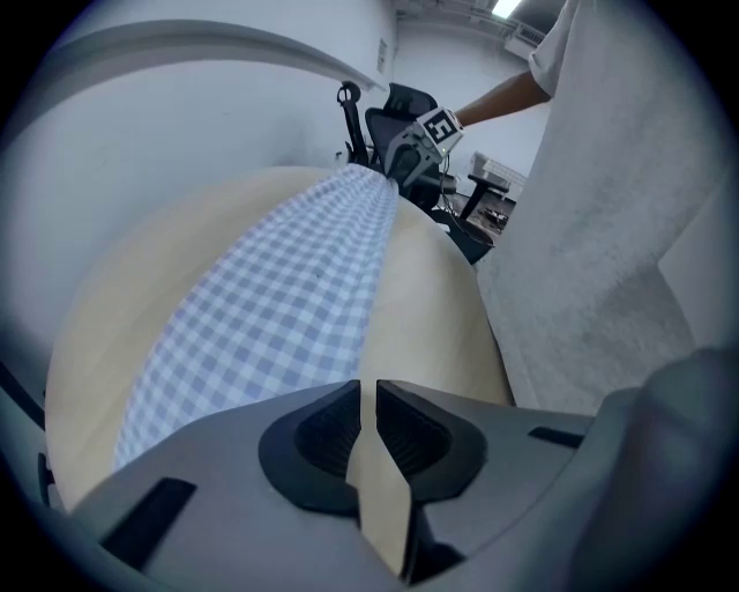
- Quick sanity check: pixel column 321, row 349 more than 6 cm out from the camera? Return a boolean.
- True
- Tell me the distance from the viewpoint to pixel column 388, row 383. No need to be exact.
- 10 cm.
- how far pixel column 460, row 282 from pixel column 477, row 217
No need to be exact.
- 260 cm.
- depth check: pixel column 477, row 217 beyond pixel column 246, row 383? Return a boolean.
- True
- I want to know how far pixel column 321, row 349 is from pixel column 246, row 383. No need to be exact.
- 7 cm.
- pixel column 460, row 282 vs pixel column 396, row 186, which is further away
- Pixel column 396, row 186.
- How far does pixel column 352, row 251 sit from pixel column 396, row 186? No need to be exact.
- 26 cm.
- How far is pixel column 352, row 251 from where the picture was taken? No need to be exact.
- 23 cm.
